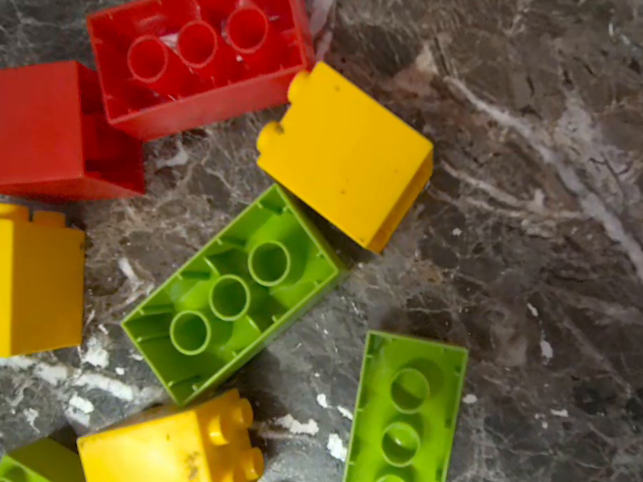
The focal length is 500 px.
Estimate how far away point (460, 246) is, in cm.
16.3
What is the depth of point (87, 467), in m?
0.148
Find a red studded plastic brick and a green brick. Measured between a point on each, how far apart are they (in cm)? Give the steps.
Red studded plastic brick: at (200, 53), depth ≈ 15.4 cm
Green brick: at (411, 372), depth ≈ 15.6 cm
Offset across the image ≈ 11.3 cm
Depth offset = 15.6 - 15.4 = 0.2 cm
Straight-line distance = √(offset across the image² + depth offset²) = √(11.3² + 0.2²) = 11.3 cm
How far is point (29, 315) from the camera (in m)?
0.155
